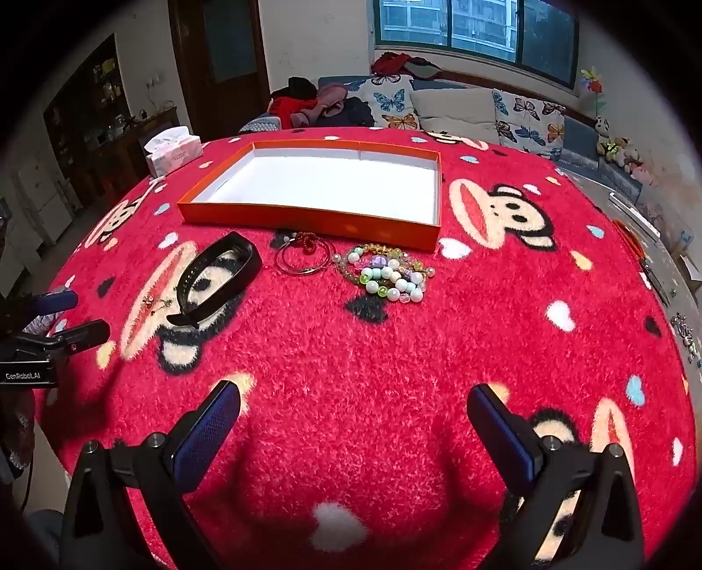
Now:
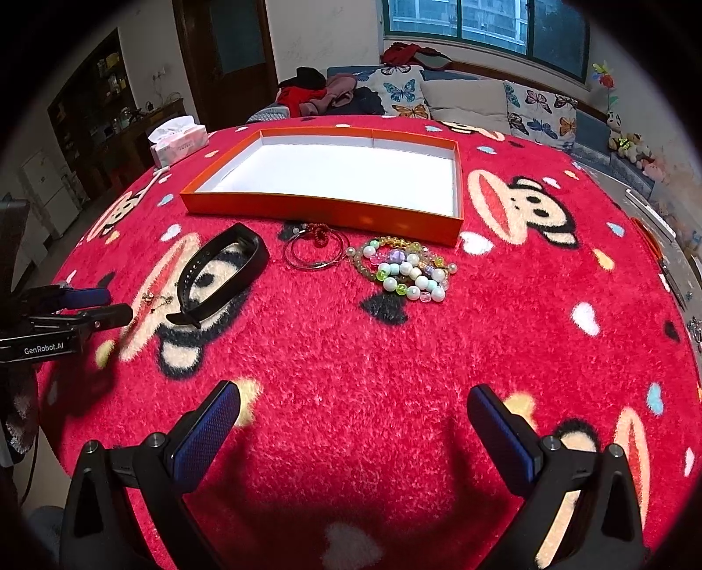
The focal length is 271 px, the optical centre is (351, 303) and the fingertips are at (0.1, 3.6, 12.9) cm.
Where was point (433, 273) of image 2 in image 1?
[412, 276]
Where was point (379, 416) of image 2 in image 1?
[361, 404]
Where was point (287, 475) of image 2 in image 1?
[278, 459]
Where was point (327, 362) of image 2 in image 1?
[314, 357]
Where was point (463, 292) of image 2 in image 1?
[441, 293]
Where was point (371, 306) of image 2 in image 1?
[355, 307]
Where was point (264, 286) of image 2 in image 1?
[257, 289]
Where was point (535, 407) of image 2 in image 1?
[509, 396]
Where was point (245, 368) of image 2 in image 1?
[240, 364]
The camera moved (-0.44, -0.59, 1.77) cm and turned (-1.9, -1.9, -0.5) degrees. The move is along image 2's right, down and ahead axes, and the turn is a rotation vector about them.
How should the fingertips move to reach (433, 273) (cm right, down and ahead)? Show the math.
In image 1: (412, 276)
Lens distortion: too large to triangulate
Depth ≈ 18.4 cm
Right of the camera ≈ 5.8 cm
Down from the camera ≈ -2.1 cm
From the fingertips = (right, down, depth) - fingertips = (5.8, -2.1, 18.4) - (0.1, 3.6, 12.9) = (5.7, -5.7, 5.5) cm
Between the fingers? no
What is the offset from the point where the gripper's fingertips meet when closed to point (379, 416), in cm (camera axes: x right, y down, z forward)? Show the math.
In image 1: (361, 404)
Lens distortion: too large to triangulate
Depth ≈ 13.4 cm
Right of the camera ≈ 1.5 cm
Down from the camera ≈ 6.0 cm
From the fingertips = (right, down, depth) - fingertips = (1.5, 6.0, 13.4) - (0.1, 3.6, 12.9) = (1.4, 2.4, 0.5) cm
Between the fingers? no
